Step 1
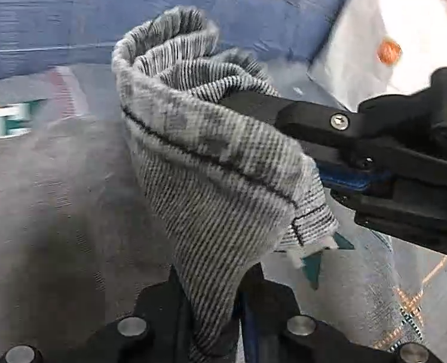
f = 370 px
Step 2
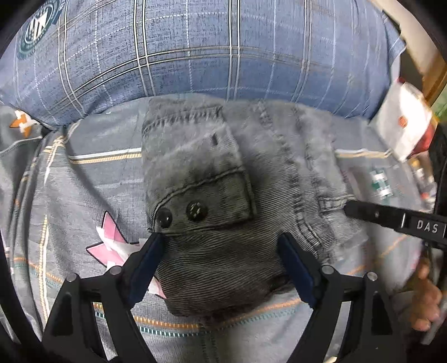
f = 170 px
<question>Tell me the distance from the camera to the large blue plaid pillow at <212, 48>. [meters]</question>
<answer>0.22</answer>
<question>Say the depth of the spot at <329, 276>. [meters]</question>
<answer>0.06</answer>
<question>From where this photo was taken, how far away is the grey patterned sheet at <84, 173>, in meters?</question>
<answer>0.16</answer>
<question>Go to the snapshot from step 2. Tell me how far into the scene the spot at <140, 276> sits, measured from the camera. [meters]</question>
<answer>0.07</answer>
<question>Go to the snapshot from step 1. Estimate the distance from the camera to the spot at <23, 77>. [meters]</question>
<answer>0.31</answer>
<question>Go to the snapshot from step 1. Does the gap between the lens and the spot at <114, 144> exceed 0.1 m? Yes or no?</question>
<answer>Yes</answer>
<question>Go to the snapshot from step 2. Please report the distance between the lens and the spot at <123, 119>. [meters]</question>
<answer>0.22</answer>
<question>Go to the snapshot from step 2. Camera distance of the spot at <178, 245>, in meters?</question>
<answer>0.11</answer>
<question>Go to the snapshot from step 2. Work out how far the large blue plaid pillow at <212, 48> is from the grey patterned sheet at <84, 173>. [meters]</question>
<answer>0.28</answer>
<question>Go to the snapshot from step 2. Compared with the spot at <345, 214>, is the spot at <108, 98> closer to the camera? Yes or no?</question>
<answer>No</answer>
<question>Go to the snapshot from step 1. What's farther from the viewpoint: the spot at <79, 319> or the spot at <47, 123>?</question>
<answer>spot at <47, 123></answer>
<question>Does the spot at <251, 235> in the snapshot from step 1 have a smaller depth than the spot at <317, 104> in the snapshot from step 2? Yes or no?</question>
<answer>Yes</answer>
